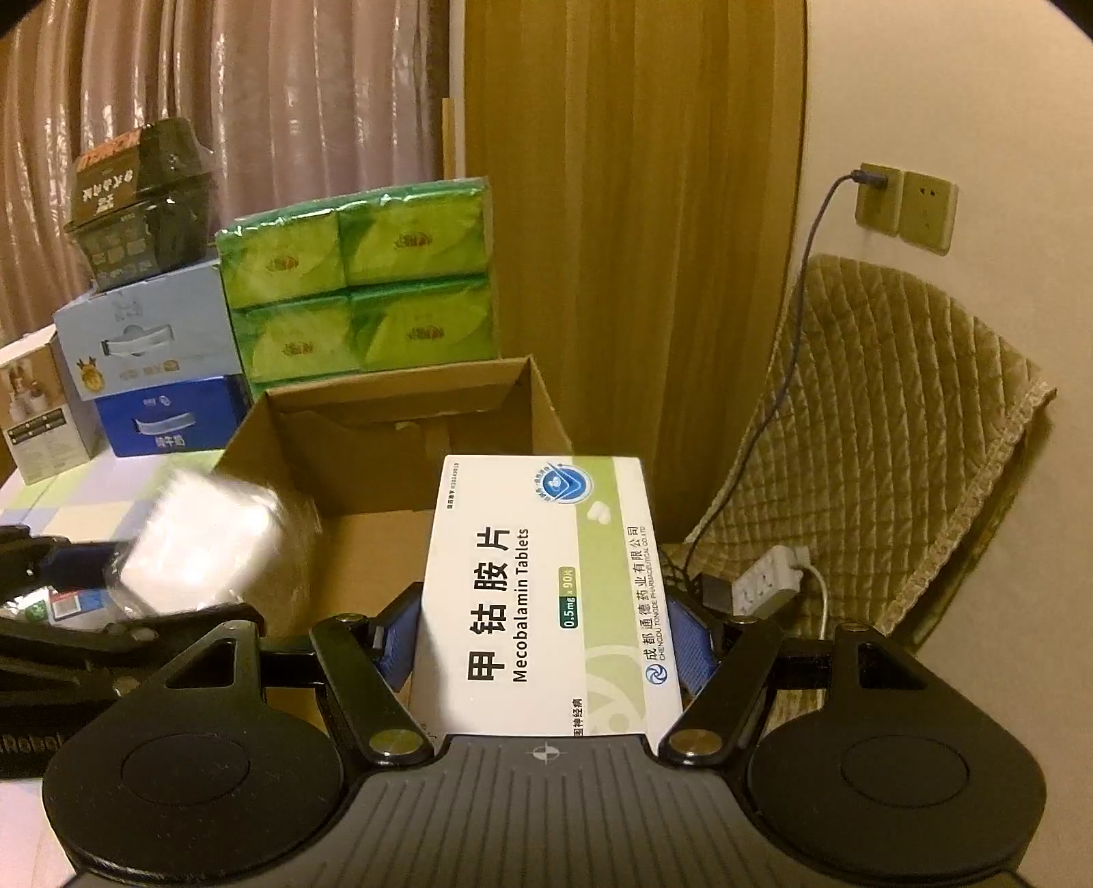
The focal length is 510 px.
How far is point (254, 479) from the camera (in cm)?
31.4
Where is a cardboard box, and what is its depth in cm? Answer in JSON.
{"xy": [164, 328], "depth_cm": 42.2}
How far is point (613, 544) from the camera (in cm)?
14.1
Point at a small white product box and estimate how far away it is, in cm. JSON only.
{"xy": [544, 633], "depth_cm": 12.1}
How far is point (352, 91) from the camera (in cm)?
104.7
